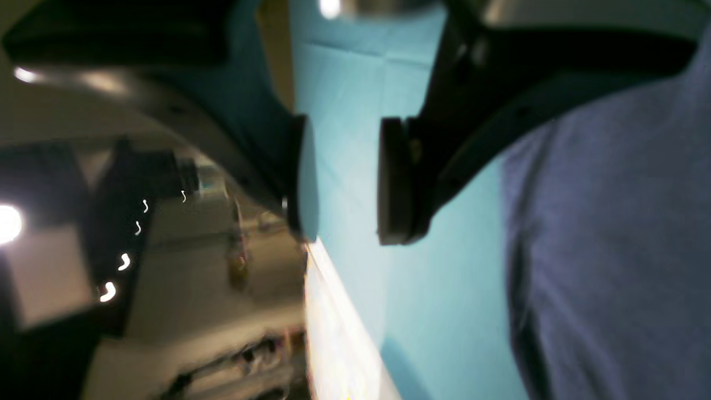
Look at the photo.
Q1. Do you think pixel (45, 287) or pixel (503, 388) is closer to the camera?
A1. pixel (503, 388)

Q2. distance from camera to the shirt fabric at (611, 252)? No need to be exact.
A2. 178 millimeters

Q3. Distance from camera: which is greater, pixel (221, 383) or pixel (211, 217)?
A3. pixel (211, 217)

